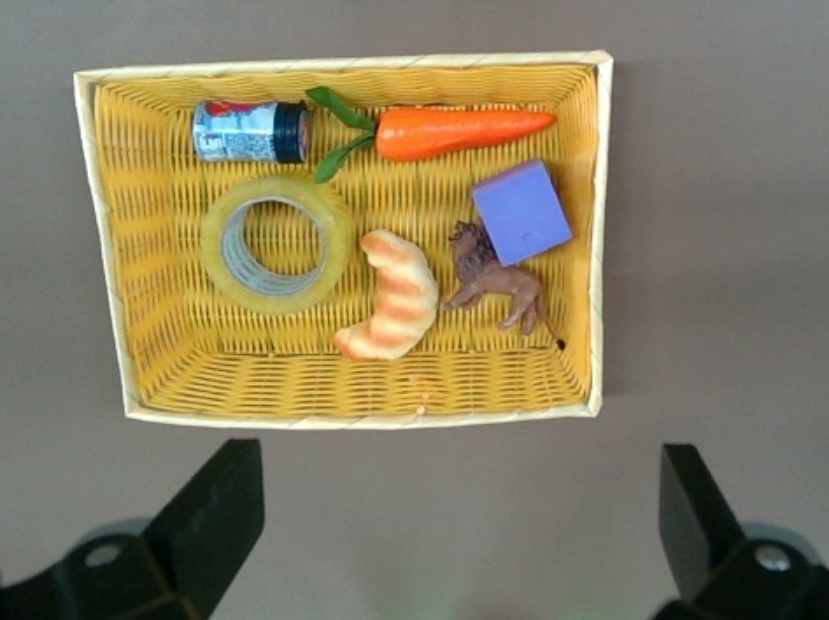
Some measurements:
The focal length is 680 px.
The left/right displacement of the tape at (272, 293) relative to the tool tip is 17.8 centimeters to the left.
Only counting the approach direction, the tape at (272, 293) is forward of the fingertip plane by 37.8 centimeters.
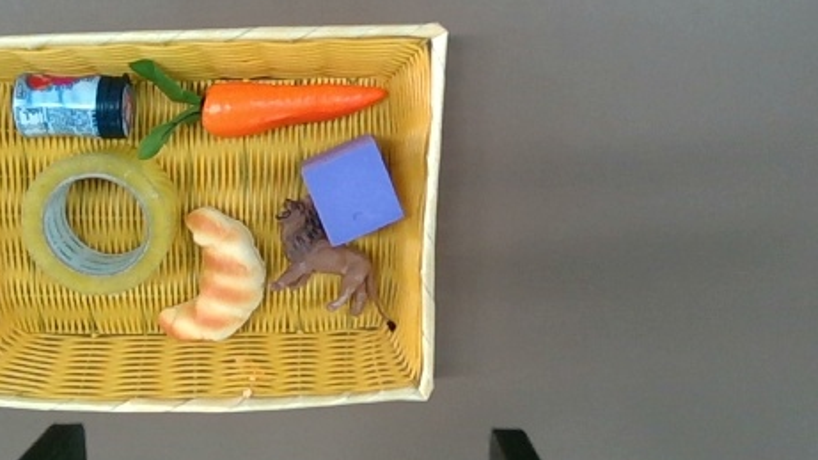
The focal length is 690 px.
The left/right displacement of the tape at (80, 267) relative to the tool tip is 18.8 centimeters to the left.
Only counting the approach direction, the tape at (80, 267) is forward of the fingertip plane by 37.0 centimeters.
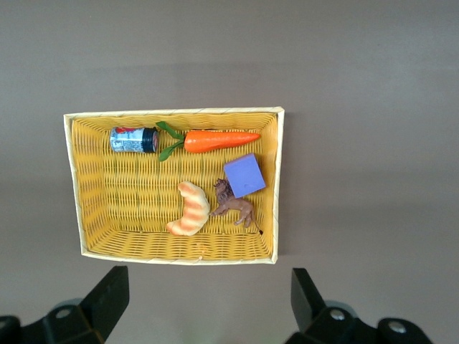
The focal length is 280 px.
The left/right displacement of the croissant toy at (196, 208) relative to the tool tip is 5.3 centimeters to the left.
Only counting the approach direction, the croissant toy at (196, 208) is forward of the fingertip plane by 37.4 centimeters.
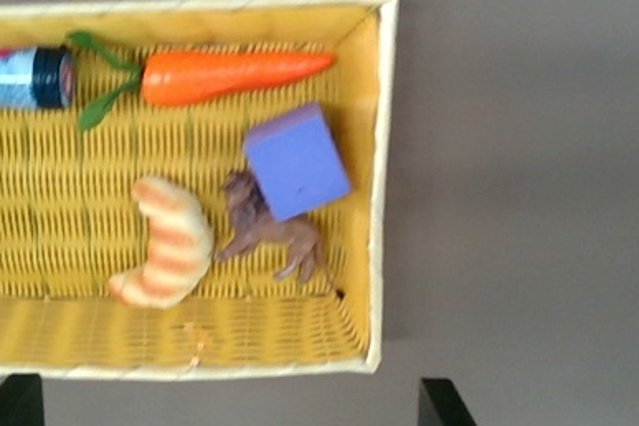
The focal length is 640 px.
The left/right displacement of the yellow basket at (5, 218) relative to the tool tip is 21.8 centimeters to the left.
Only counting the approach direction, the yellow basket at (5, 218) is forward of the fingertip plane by 37.6 centimeters.
